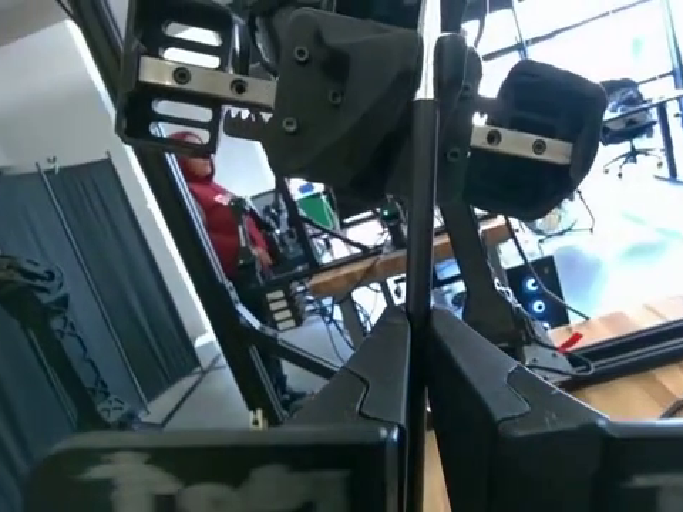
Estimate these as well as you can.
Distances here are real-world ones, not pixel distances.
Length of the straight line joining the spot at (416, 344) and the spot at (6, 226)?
125.5 in
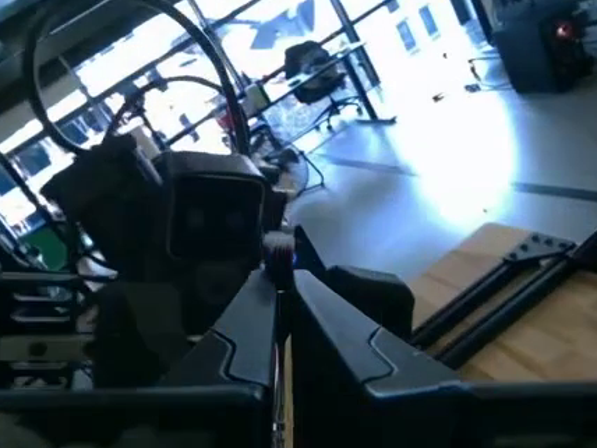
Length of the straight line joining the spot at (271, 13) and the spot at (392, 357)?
192.2 in
